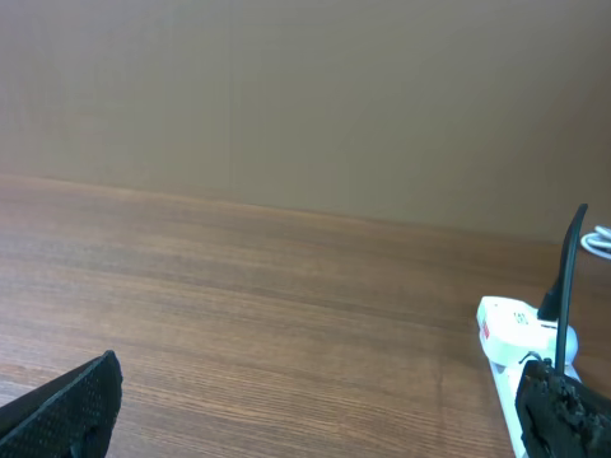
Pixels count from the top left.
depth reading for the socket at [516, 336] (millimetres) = 317
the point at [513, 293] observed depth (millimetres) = 468
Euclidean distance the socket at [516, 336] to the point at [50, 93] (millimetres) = 693
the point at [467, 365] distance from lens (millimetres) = 359
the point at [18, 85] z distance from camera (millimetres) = 631
